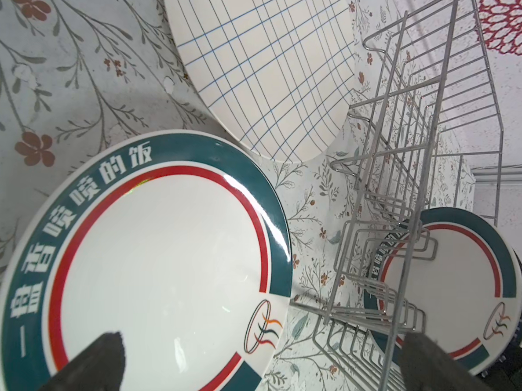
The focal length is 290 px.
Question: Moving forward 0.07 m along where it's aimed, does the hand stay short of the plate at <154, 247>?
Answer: yes

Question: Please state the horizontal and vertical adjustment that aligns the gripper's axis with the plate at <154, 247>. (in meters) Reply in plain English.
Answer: The gripper should go 0.071 m left and 0.038 m down.

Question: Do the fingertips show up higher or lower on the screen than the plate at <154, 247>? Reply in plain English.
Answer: The fingertips are lower in the image.

